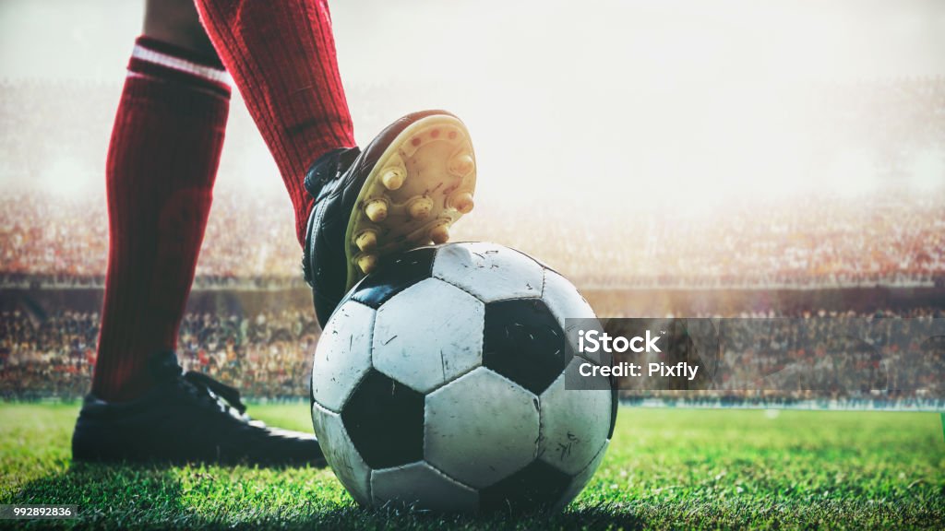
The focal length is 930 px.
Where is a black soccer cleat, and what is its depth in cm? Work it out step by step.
Position in the image: (185, 426)
Edges: (79, 417), (317, 442)
Span in the image = sqrt((317 - 79)**2 + (442 - 417)**2) = 239 px
Real span ~ 23.2 cm
Distance = focal length * real span / span in the image = 930 * 23.2 / 239 = 90.3 cm
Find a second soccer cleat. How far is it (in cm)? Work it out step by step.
Position in the image: (386, 199)
Edges: (306, 277), (463, 123)
Span in the image = sqrt((463 - 306)**2 + (277 - 123)**2) = 220 px
Real span ~ 15.9 cm
Distance = focal length * real span / span in the image = 930 * 15.9 / 220 = 67.2 cm
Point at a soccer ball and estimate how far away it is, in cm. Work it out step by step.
Position in the image: (460, 384)
Edges: (317, 348), (613, 424)
Span in the image = sqrt((613 - 317)**2 + (424 - 348)**2) = 306 px
Real span ~ 20.4 cm
Distance = focal length * real span / span in the image = 930 * 20.4 / 306 = 62.0 cm
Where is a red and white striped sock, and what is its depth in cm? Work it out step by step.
Position in the image: (157, 206)
Edges: (125, 400), (180, 48)
Span in the image = sqrt((180 - 125)**2 + (400 - 48)**2) = 356 px
Real span ~ 34.3 cm
Distance = focal length * real span / span in the image = 930 * 34.3 / 356 = 89.6 cm
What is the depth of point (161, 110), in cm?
89.0
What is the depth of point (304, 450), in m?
0.88
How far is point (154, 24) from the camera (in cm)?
89.4
